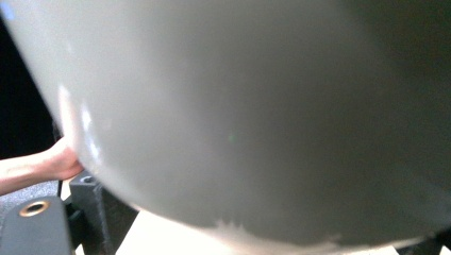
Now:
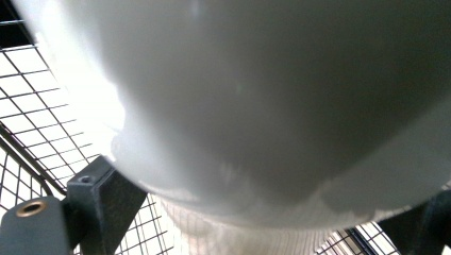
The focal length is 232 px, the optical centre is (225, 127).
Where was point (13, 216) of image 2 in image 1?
on the gripper
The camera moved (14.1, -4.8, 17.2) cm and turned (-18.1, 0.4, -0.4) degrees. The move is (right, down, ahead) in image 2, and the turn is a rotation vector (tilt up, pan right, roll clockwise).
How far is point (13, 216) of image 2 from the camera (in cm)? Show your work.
In image 1: it moves with the camera, so can't triangulate
Estimated depth ≈ 5.7 cm
